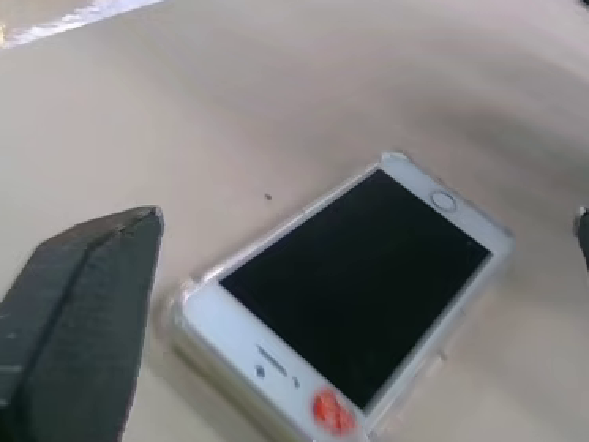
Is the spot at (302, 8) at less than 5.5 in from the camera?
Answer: No.
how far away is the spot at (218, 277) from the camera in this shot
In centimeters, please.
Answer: 15.9 cm.
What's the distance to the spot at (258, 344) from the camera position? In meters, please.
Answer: 0.149 m.
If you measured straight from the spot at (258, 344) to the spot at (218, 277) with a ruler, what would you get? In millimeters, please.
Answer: 21 mm.
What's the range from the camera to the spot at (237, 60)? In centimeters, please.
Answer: 24.3 cm.
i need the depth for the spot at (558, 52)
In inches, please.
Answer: 14.3 in.
